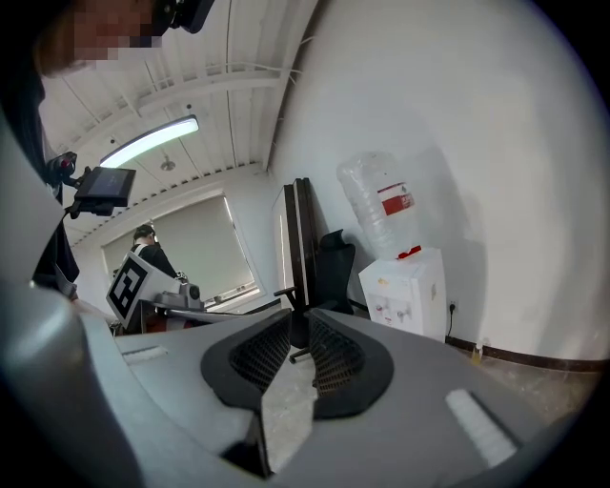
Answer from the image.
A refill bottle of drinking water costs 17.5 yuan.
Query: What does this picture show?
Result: A fisheye view of a white-walled room with a black gripper in front, a water dispenser with a large clear bottle, an office chair and people on the left.
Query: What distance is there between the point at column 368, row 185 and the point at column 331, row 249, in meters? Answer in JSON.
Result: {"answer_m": 0.90}
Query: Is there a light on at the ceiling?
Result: Yes, a long ceiling light is on.
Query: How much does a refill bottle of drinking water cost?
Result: 17.5 yuan
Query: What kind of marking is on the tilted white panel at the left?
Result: A black-and-white square marker pattern
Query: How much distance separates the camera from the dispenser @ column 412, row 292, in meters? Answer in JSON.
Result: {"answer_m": 0.41}
